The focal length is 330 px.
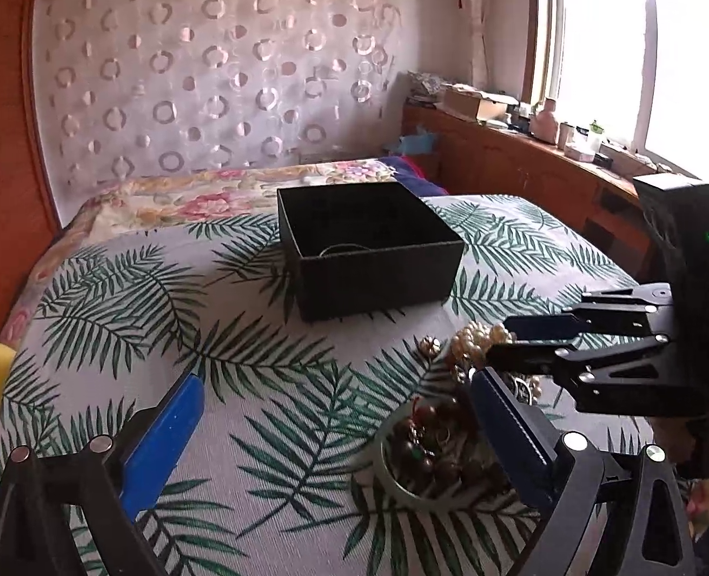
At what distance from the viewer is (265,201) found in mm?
1115

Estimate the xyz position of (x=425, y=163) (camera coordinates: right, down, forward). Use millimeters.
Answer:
(437, -749, 1878)

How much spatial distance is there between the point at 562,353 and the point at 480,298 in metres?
0.136

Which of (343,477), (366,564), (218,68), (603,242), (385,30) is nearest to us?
(366,564)

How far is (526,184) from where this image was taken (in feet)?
4.516

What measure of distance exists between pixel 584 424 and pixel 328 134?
2170mm

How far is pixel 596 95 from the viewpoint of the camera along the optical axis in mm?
1266

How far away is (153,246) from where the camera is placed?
0.314m

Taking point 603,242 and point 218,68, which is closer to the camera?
point 603,242

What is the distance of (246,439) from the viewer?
16.6 centimetres

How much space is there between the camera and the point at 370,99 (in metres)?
1.964

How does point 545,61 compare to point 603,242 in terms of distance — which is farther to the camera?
point 545,61

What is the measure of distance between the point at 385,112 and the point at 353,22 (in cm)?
68.6

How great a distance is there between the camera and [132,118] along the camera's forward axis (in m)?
1.452

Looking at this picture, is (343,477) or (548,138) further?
(548,138)

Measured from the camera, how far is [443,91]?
178.6 cm

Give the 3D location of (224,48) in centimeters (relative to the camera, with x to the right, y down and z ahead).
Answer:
(-73.9, -139.0, 145.0)

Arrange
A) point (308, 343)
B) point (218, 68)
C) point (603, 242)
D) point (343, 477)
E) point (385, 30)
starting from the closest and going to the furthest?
point (343, 477)
point (308, 343)
point (603, 242)
point (218, 68)
point (385, 30)

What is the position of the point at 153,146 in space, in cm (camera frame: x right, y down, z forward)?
(-121.3, -85.8, 161.4)

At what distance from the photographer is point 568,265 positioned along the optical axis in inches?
13.44

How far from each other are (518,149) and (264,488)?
65.63 inches

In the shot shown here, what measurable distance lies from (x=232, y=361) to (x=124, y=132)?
2054 mm

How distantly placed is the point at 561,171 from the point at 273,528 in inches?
60.47
